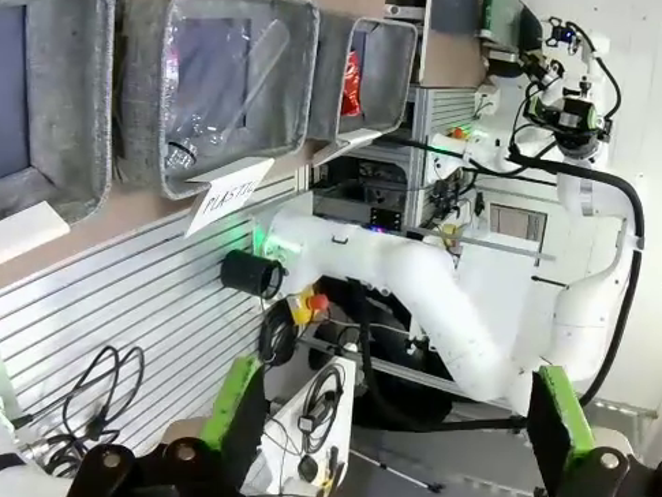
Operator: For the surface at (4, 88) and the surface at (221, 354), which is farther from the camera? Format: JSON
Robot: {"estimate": "surface at (221, 354)"}
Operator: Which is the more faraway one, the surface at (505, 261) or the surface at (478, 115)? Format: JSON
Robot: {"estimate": "surface at (478, 115)"}
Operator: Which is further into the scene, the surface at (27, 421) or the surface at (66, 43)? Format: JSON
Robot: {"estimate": "surface at (27, 421)"}
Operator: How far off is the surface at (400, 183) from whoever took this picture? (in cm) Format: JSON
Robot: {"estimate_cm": 236.8}
